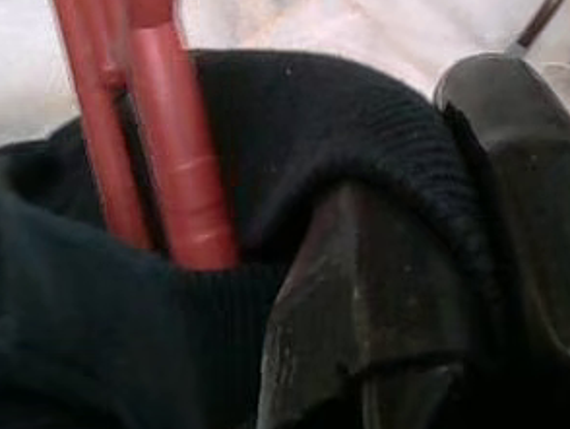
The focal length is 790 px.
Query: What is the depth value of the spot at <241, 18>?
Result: Roughly 0.880 m from the viewpoint.
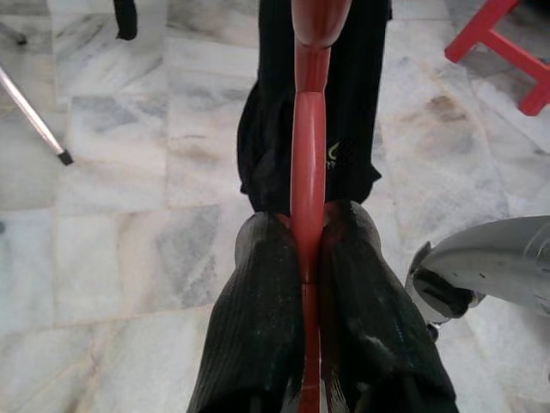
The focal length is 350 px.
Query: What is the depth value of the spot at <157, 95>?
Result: Roughly 0.936 m from the viewpoint.
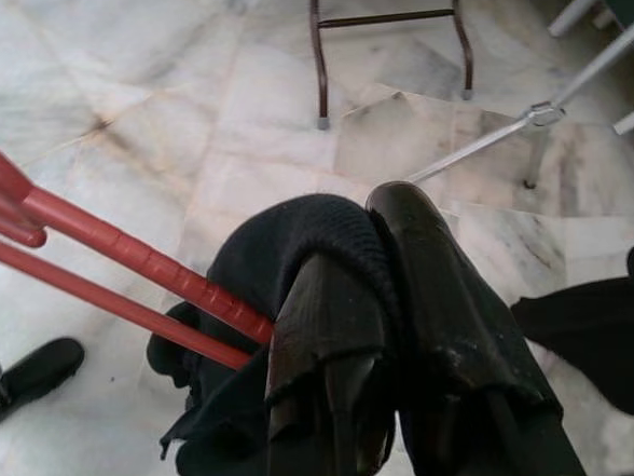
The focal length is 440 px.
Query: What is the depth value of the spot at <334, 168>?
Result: Roughly 0.956 m from the viewpoint.
